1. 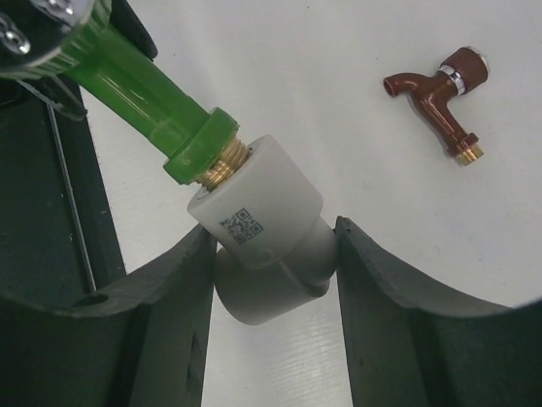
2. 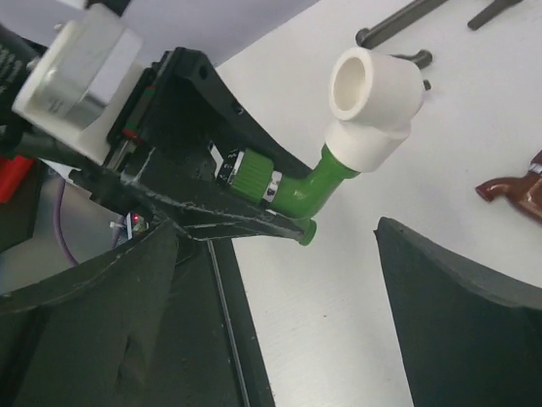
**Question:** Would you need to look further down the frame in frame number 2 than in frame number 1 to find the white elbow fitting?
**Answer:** no

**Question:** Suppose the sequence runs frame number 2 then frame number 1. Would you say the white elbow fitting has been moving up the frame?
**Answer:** no

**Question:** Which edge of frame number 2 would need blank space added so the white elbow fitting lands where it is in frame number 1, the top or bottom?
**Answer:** top

